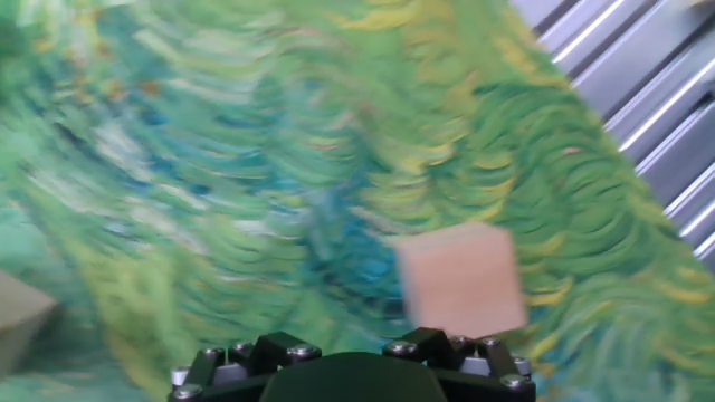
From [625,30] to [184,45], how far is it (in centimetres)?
30.4

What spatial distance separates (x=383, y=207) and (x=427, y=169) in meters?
0.040

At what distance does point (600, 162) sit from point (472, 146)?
0.309 feet

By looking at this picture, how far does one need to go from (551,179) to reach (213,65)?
24.3 centimetres

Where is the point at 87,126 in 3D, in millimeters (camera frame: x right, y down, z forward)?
(-175, -45, 325)

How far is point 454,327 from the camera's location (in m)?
0.294

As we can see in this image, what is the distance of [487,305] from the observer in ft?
0.972

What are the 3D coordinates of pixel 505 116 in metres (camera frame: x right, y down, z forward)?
(0.101, -0.055, 0.351)

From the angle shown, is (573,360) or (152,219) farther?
(573,360)

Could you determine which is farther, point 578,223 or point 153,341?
point 578,223

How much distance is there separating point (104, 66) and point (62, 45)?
0.029 meters

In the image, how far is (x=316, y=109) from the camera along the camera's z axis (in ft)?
1.105

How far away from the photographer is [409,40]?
1.122ft

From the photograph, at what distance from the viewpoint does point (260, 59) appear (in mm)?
332

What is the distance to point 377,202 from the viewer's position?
0.346 metres

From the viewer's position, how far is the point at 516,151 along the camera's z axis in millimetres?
354

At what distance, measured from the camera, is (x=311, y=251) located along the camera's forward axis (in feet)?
1.125

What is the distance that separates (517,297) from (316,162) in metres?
0.153

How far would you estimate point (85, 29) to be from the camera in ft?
1.058

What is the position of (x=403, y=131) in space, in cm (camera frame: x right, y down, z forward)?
(2.9, -4.4, 34.5)

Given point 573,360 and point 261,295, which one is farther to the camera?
point 573,360
